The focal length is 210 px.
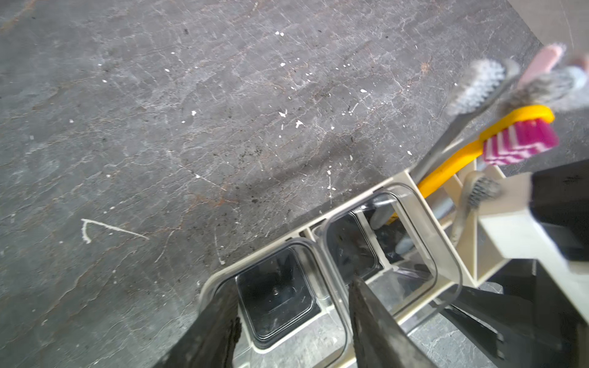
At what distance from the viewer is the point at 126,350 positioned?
189 mm

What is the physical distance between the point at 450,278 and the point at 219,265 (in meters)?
0.20

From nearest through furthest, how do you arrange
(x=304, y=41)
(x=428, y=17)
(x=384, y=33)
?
(x=304, y=41)
(x=384, y=33)
(x=428, y=17)

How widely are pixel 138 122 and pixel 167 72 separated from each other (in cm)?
7.3

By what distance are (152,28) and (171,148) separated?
173mm

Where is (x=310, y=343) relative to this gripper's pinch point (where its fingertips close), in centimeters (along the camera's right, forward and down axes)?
(1.6, 11.4, 10.8)

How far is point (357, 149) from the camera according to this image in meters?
0.27

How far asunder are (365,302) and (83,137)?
32.0cm

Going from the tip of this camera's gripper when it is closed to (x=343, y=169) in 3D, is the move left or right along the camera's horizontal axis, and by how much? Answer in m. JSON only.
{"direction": "right", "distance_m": 0.062}

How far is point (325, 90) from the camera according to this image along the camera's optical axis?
29.2 cm

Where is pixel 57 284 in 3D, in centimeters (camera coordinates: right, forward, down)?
(-22.5, 19.6, 9.6)

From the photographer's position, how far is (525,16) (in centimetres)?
41.0

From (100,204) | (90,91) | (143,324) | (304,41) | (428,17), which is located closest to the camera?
(143,324)

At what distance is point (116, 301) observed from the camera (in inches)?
7.78

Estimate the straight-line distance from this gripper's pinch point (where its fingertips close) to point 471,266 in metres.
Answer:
0.12

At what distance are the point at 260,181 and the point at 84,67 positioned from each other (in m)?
0.26

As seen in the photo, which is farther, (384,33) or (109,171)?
(384,33)

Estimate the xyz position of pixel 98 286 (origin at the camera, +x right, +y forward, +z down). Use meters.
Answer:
(-0.189, 0.199, 0.100)

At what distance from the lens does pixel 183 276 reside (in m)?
0.21

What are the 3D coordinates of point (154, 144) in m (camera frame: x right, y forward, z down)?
(-0.164, 0.241, -0.034)

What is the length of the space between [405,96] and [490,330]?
0.889 feet

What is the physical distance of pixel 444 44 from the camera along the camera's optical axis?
1.143 ft

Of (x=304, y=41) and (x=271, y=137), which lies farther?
(x=304, y=41)

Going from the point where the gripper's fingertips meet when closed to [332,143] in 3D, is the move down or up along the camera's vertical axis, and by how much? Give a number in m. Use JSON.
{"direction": "up", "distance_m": 0.091}

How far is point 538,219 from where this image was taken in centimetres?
8.9

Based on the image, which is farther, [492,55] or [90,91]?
[492,55]

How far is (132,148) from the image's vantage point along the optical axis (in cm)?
23.7
